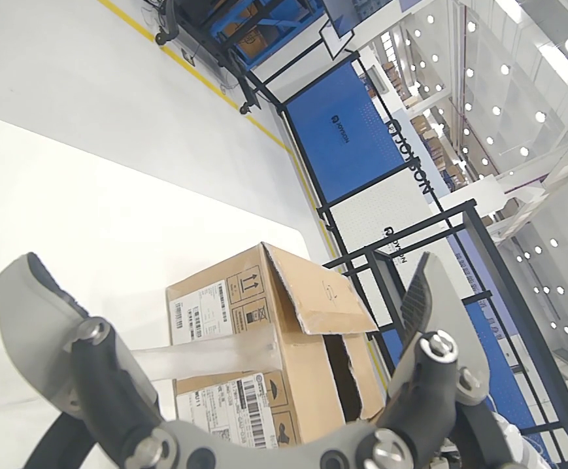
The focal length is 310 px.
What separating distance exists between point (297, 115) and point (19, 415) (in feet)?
13.066

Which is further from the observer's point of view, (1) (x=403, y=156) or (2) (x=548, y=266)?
(2) (x=548, y=266)

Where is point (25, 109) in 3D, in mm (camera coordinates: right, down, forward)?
(-941, -457, 1064)

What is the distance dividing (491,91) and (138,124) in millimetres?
5502

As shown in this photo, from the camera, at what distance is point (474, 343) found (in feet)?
0.290

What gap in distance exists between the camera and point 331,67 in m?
3.660

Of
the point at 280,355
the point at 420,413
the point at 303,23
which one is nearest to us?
the point at 420,413

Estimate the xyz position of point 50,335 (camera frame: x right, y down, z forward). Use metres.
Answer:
(-0.059, 0.025, 0.074)

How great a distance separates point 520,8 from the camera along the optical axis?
385.4 centimetres

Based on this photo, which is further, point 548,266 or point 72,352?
point 548,266

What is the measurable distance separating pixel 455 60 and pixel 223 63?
3.932 meters

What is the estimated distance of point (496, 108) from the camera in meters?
5.076

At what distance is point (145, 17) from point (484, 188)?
4.572 m

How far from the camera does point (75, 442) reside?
0.075m

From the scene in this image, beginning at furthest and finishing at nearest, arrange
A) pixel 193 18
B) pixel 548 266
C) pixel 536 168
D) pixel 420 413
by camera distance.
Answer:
1. pixel 548 266
2. pixel 536 168
3. pixel 193 18
4. pixel 420 413

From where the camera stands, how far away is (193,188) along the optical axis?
1747 mm

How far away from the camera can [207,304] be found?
369 mm

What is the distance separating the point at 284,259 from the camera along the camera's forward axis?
36.3cm

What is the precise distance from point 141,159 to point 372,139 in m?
2.603

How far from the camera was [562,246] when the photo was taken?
5.136 meters

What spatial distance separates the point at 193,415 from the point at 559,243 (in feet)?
22.237

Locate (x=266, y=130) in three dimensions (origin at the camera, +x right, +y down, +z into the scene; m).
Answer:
(-0.184, -1.078, 3.269)

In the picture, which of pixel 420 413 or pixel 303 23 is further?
pixel 303 23
